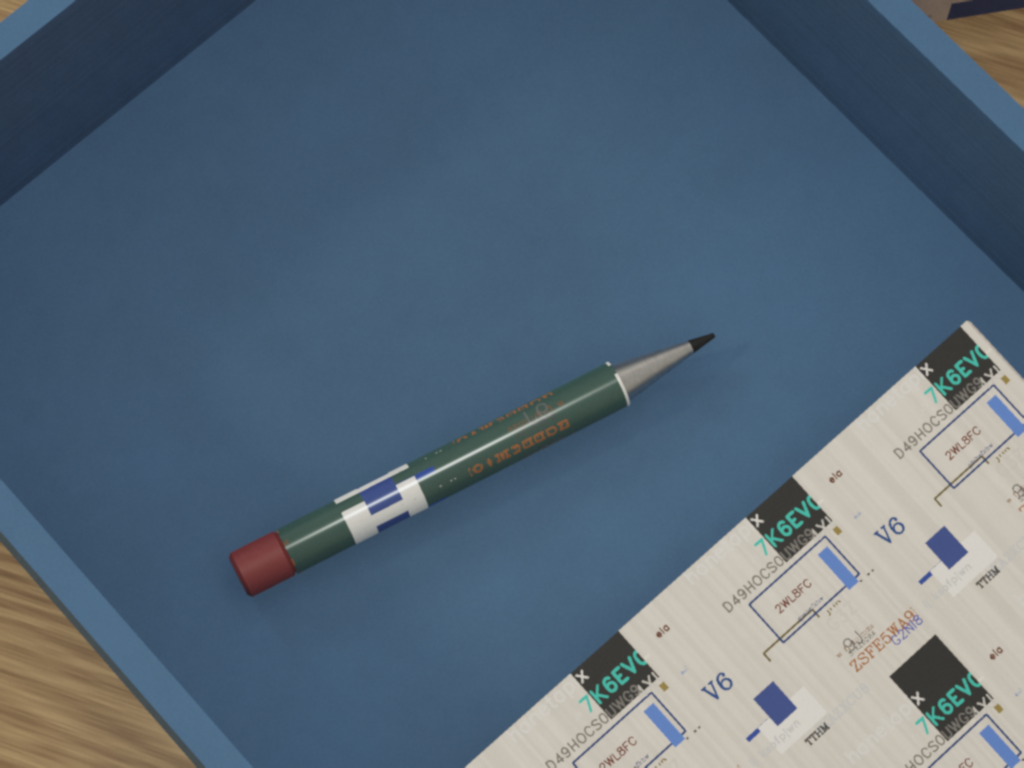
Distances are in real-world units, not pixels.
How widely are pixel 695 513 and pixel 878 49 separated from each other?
0.131m

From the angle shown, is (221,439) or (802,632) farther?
(221,439)

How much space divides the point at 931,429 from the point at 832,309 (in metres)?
0.099

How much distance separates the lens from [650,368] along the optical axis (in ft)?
2.478

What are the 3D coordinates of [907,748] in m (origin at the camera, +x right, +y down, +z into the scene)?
(0.092, 0.085, 0.661)

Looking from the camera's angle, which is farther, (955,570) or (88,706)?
(88,706)

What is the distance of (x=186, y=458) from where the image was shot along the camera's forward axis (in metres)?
0.761

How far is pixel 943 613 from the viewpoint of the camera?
0.668 m

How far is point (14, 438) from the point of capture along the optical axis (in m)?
0.763

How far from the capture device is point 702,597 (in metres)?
0.665

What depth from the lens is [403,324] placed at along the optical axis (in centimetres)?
77.1

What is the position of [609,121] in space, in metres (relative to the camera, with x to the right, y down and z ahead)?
(0.027, -0.073, 0.788)

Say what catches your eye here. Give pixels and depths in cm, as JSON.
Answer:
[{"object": "marker", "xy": [452, 467], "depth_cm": 74.5}]

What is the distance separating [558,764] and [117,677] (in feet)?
0.484

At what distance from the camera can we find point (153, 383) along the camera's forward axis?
76.7 cm

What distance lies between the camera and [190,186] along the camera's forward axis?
30.89 inches

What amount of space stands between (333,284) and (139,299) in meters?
0.053
